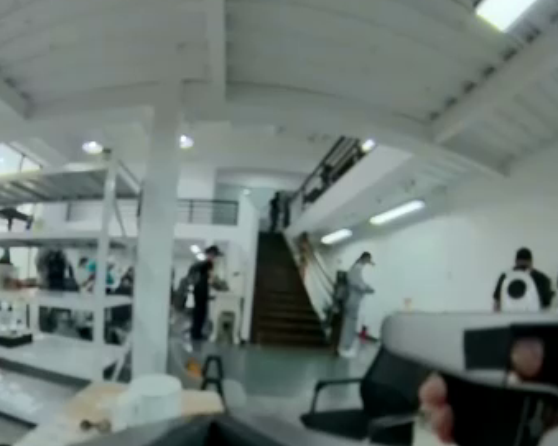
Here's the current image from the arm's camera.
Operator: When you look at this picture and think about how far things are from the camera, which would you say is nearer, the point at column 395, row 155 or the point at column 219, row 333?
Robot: The point at column 395, row 155.
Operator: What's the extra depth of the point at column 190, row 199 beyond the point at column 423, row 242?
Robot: Around 338 cm.
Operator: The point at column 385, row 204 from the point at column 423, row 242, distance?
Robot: Around 101 cm.
